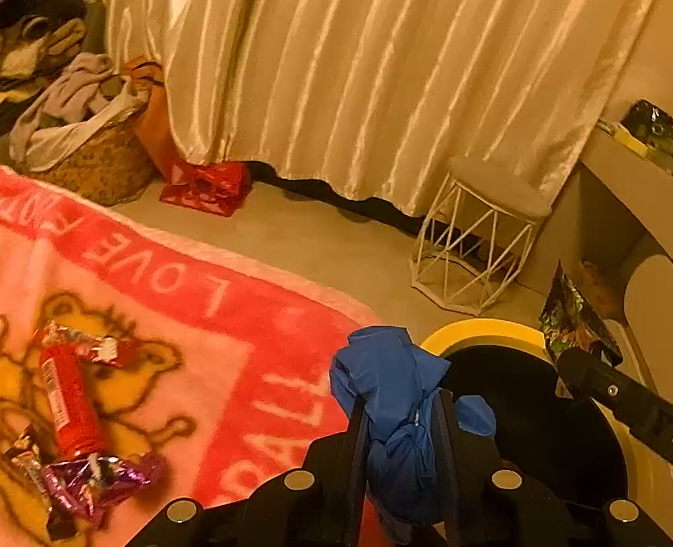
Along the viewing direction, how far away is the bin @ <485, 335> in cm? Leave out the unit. 35.9
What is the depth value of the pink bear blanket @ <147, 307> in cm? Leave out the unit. 30.9
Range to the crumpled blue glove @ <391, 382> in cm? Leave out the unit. 11.4
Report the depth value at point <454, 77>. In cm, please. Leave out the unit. 112.2
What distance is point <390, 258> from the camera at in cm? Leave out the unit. 139.7
